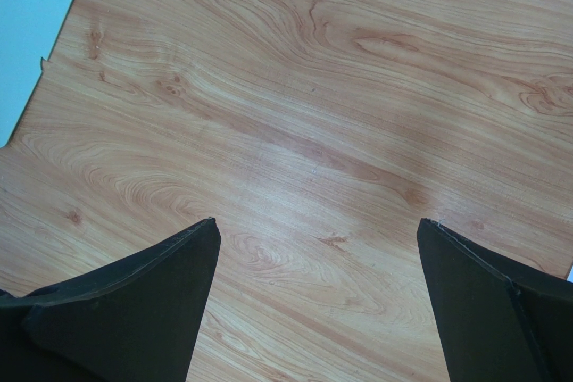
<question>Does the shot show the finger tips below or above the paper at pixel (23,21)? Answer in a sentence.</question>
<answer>In the shot, the finger tips are below the paper at pixel (23,21).</answer>
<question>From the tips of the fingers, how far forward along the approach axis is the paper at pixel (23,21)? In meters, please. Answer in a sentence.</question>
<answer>The forward offset of the paper at pixel (23,21) from the gripper's fingertips along the gripper's axis is 0.248 m.</answer>
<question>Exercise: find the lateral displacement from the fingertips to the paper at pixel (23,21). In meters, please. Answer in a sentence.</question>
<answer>Seen from the wrist camera, the paper at pixel (23,21) is offset from the fingertips by 0.282 m left.</answer>
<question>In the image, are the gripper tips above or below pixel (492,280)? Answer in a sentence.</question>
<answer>The gripper tips appear above pixel (492,280) in the image.</answer>
